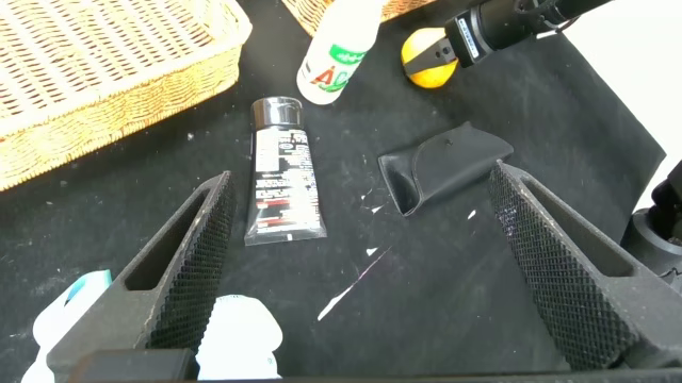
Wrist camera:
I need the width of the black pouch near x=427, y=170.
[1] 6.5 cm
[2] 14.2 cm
1

